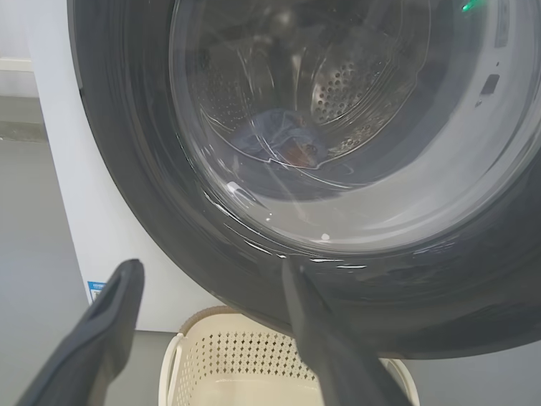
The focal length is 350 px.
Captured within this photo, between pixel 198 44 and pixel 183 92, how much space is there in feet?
0.17

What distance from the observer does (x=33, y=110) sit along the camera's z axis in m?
0.95

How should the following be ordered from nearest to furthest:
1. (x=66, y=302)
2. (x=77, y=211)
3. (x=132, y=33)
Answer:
1. (x=132, y=33)
2. (x=77, y=211)
3. (x=66, y=302)

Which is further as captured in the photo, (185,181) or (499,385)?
(499,385)

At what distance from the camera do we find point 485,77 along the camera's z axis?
39.8cm

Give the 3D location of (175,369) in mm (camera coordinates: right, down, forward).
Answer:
(-115, 206, 418)

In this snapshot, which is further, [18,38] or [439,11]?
[18,38]

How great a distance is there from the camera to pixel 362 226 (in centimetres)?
48.2

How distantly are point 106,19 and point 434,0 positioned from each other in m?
0.31

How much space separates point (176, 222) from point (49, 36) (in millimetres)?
232

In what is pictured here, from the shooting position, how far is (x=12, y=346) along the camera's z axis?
51.3 centimetres

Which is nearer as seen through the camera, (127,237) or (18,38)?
(127,237)

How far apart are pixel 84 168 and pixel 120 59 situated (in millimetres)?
148

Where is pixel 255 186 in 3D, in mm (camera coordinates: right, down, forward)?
(-19, -20, 448)

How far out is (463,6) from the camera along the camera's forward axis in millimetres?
357

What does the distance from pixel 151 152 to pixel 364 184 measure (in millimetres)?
267

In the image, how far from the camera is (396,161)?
1.481 feet

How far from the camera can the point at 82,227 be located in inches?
17.36

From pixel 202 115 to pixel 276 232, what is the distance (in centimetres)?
16.3

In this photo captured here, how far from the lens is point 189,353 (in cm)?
47.5

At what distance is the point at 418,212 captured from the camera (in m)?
0.47

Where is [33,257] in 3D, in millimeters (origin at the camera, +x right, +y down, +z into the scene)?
(-474, 111, 645)

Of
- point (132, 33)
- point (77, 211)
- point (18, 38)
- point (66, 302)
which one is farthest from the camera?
point (18, 38)
